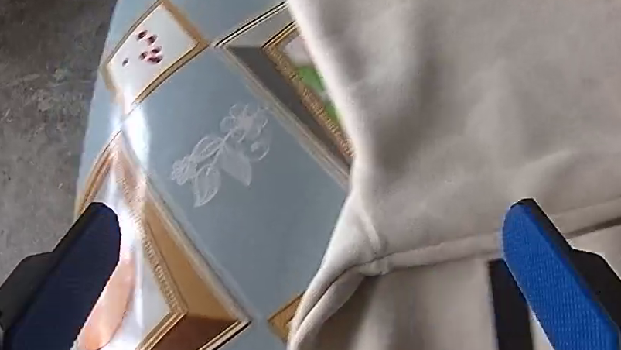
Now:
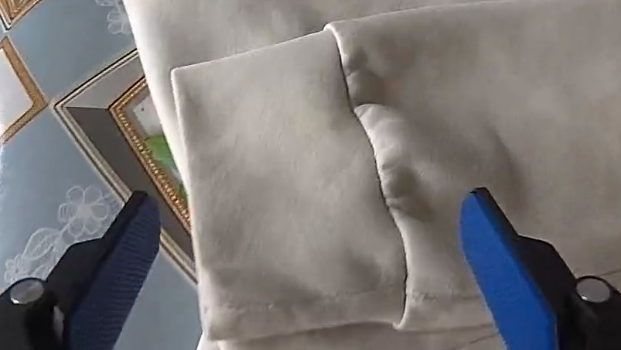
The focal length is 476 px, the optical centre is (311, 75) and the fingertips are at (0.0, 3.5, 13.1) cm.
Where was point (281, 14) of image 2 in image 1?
out of view
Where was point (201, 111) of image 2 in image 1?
[345, 46]
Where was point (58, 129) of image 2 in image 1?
[219, 63]
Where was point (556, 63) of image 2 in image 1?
[618, 19]
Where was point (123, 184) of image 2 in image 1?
[279, 101]
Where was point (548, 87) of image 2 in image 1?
[611, 37]
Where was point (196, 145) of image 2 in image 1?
[341, 71]
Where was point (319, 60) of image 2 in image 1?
[435, 7]
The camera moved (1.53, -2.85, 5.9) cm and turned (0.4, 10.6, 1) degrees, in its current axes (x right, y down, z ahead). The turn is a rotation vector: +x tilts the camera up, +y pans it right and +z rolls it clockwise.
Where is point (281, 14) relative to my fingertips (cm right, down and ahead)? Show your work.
In image 1: out of view, so can't triangulate
Depth by eye ≈ 22.1 cm
Right of the camera = (x - centre x) × depth / focal length = (281 - 311) × 22.1 / 476 = -1.4 cm
Down from the camera = (y - centre y) × depth / focal length = (14 - 75) × 22.1 / 476 = -2.8 cm
Offset = (right, down, depth) - fingertips = (-1.4, -2.8, 22.1) - (0.0, 3.5, 13.1) = (-1.4, -6.3, 9.0) cm
Is that point where the fingertips would close? no
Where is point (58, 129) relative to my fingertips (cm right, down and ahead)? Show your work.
In image 1: (219, 63)
Lens distortion: too large to triangulate
Depth by eye ≈ 19.3 cm
Right of the camera ≈ -11.5 cm
Down from the camera ≈ 2.5 cm
Offset = (right, down, depth) - fingertips = (-11.5, 2.5, 19.3) - (0.0, 3.5, 13.1) = (-11.5, -1.0, 6.2) cm
Is that point where the fingertips would close? no
